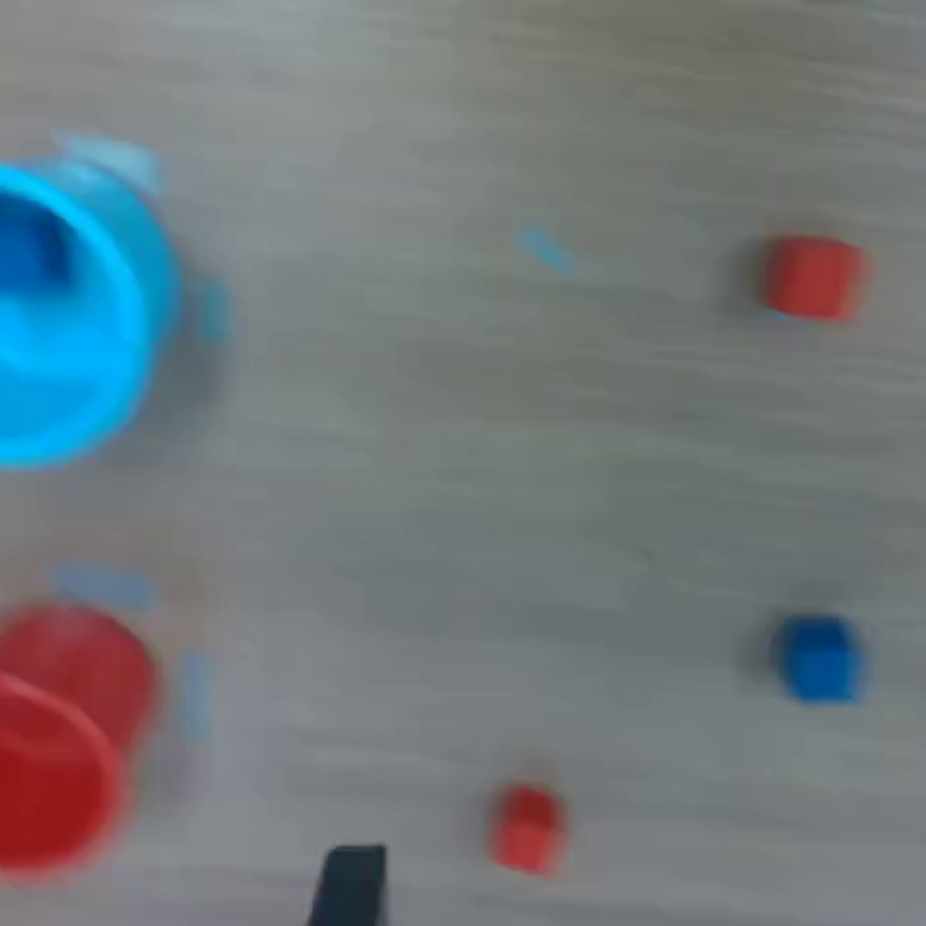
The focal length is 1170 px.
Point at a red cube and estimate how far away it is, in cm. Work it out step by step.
Pixel: (818, 274)
Endpoints: (812, 319), (820, 238)
Apparent size = sqrt((820 - 812)^2 + (319 - 238)^2) = 81 px
Actual size ≈ 2.8 cm
Distance from the camera = focal length * actual size / apparent size = 1170 * 2.8 / 81 = 40.4 cm
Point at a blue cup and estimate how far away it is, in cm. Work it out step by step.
Pixel: (22, 284)
Endpoints: (22, 166), (22, 465)
Apparent size = 465 - 166 = 299 px
Actual size ≈ 9.9 cm
Distance from the camera = focal length * actual size / apparent size = 1170 * 9.9 / 299 = 38.7 cm
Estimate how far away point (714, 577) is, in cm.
48.9
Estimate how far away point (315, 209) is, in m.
0.430
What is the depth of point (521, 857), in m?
0.516
